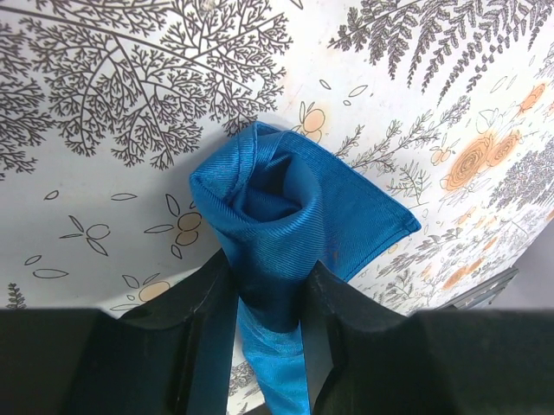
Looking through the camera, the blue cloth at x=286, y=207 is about 120 mm away.
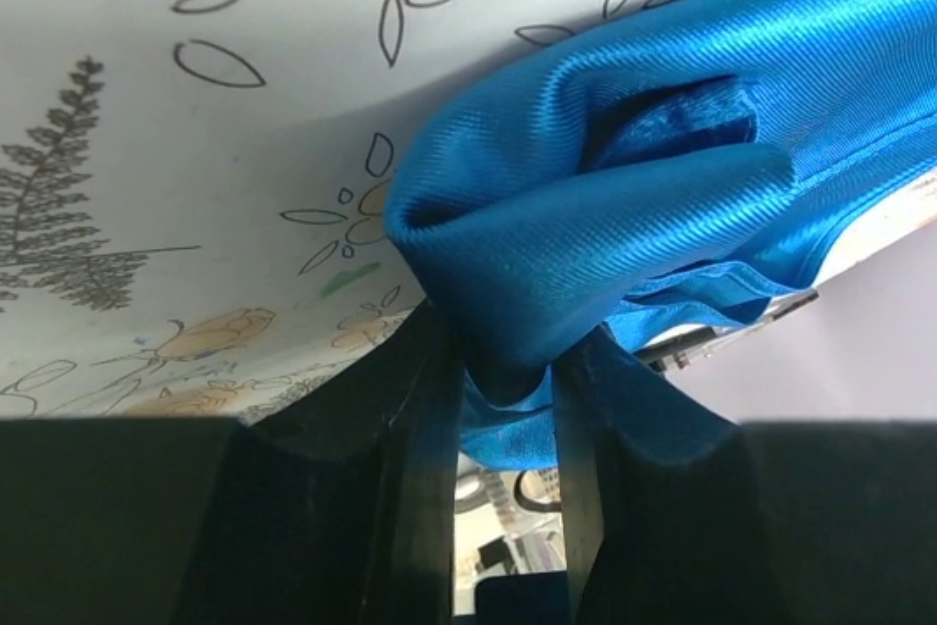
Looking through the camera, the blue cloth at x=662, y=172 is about 88 mm away.
